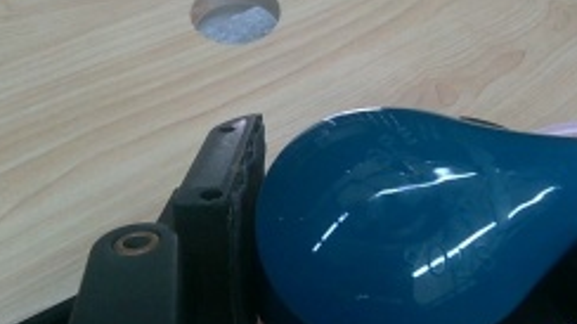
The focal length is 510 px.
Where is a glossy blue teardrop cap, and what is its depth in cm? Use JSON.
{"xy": [424, 206], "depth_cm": 7.3}
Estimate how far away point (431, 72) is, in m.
0.273
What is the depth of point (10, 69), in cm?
25.9
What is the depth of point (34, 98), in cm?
25.1
